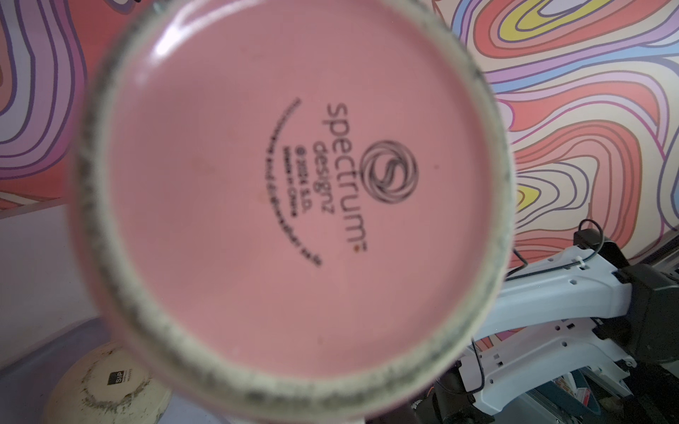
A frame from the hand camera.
quick check: pixel (562, 404) or pixel (591, 102) closer to cam? -> pixel (591, 102)
Give me the range from the camera to pixel (561, 205). (in mm) -> 537
quick q: pixel (80, 338) under 200 mm from the cam? True or false? -> False.
